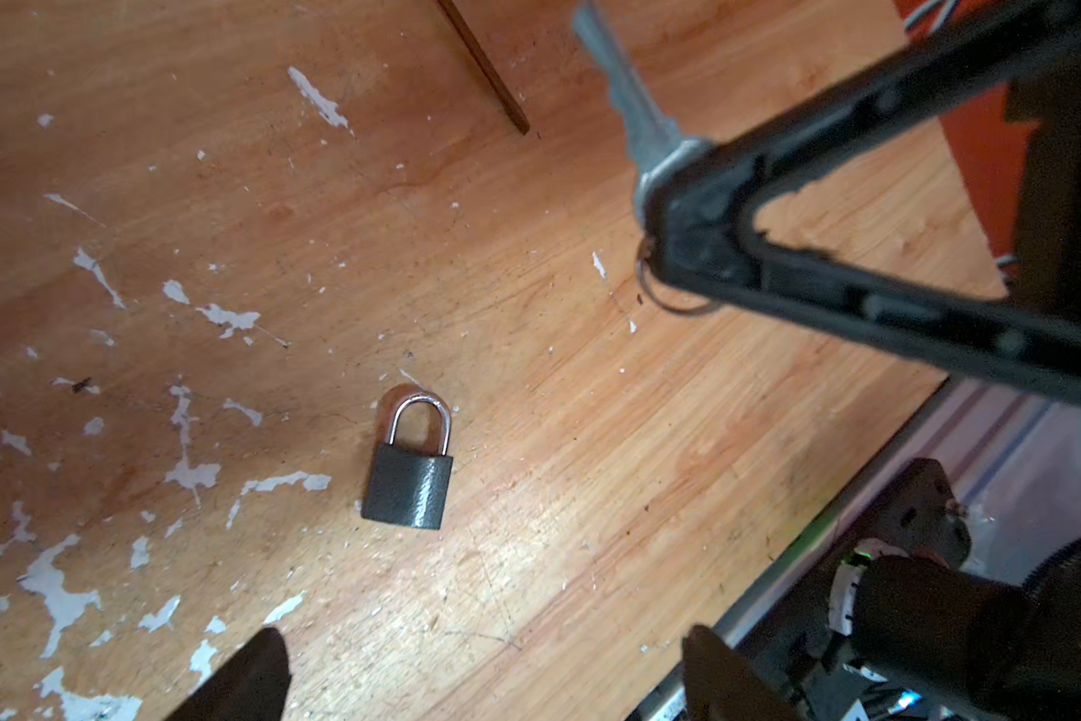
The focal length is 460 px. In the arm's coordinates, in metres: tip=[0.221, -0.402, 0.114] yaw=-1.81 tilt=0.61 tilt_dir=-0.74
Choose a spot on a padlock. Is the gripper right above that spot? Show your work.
Padlock: pixel (410, 475)
Going straight down, the gripper lands at: (399, 536)
Gap right in the picture ≈ 0.001 m
Gap up in the picture ≈ 0.025 m
Picture right, in the arm's axes = (cos(yaw), sin(yaw)) = (cos(-1.81), sin(-1.81)) = (-0.237, -0.972)
Picture up, in the arm's axes = (-sin(yaw), cos(yaw)) = (0.972, -0.237)
Move = gap right × picture right + gap up × picture up = 0.001 × (-0.237, -0.972) + 0.025 × (0.972, -0.237) = (0.024, -0.007) m
Goal = tip + move = (0.221, -0.402) + (0.024, -0.007) = (0.245, -0.409) m
Length of the move = √(0.024² + (-0.007)²) = 0.025 m
Lined up (within 0.02 m)? 0.025 ≥ 0.02, so no
